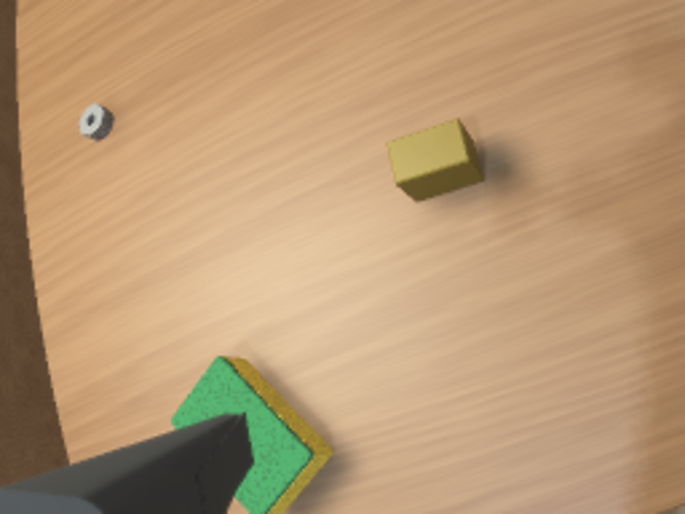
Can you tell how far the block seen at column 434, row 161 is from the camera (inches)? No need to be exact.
17in
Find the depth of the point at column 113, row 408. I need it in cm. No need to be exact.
55cm
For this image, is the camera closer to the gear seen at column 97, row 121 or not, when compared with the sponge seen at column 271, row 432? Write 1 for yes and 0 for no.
0
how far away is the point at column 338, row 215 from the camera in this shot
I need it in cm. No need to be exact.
50cm
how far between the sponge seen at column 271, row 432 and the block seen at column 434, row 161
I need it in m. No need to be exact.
0.20m
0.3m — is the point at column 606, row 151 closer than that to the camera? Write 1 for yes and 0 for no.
0
